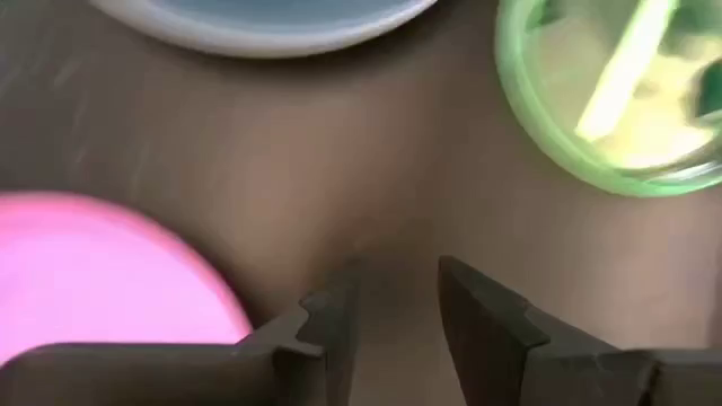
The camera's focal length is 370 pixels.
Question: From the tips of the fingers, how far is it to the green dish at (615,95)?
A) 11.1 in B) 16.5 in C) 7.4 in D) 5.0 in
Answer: C

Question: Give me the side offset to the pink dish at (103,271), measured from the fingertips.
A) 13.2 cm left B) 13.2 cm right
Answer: A

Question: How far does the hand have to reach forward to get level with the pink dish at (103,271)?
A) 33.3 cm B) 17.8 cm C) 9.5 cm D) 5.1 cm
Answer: D

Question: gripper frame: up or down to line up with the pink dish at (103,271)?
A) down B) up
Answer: A

